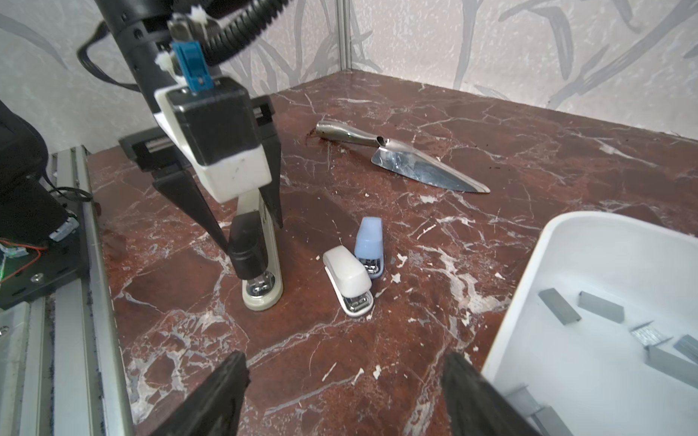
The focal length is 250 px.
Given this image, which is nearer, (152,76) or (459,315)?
(152,76)

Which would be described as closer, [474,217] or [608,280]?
[608,280]

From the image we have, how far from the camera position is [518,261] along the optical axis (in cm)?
25.4

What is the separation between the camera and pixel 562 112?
0.48 meters

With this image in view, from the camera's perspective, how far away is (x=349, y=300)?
22.0cm

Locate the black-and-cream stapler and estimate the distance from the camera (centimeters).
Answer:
(249,249), 20.4 centimeters

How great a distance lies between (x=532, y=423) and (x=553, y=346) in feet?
0.19

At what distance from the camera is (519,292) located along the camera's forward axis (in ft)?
0.51

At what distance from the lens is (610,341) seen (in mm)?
194

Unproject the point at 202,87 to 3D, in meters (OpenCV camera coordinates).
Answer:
(-0.063, -0.053, 0.108)

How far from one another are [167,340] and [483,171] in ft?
1.35

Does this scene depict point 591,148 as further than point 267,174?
Yes

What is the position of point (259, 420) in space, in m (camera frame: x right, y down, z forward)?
(-0.062, 0.130, 0.172)

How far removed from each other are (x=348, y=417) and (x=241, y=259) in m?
0.13

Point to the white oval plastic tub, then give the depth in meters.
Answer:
[614, 264], 0.207 meters

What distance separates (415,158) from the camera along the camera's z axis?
36.3 cm

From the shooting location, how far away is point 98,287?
25.7 cm

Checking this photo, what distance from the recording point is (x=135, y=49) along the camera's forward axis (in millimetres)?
156

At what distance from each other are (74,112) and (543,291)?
0.81m
